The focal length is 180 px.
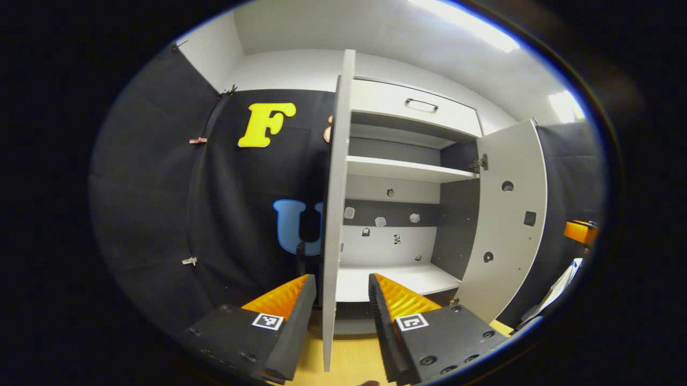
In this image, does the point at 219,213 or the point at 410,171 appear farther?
the point at 219,213

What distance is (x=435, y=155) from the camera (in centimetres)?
73.8

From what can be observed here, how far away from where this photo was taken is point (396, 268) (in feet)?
2.236

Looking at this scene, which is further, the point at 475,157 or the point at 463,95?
the point at 463,95

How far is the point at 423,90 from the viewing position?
17.74 inches

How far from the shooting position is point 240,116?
0.753m

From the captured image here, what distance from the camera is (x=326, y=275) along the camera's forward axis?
0.167 m

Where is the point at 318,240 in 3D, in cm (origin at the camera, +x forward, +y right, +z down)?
(80.7, -11.7, 24.7)

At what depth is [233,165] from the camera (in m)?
0.751

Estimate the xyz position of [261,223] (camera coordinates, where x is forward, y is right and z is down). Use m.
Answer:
(0.777, -0.402, 0.157)

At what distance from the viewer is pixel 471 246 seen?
1.507ft

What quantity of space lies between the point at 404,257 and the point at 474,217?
1.314ft

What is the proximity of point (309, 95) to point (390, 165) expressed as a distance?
0.783 meters

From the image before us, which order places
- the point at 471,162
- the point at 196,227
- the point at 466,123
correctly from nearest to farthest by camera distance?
the point at 466,123 < the point at 471,162 < the point at 196,227

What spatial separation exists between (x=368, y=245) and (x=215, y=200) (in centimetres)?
80.7

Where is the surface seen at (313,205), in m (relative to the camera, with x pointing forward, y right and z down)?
(0.808, -0.137, 0.052)

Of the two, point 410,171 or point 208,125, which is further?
point 208,125

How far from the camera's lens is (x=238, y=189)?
75.5 centimetres

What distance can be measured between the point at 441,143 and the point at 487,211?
0.390 m

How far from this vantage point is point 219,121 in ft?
2.358

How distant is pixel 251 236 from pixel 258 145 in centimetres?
52.9

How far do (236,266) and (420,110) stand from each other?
1154 mm

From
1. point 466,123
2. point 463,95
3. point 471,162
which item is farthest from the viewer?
point 463,95
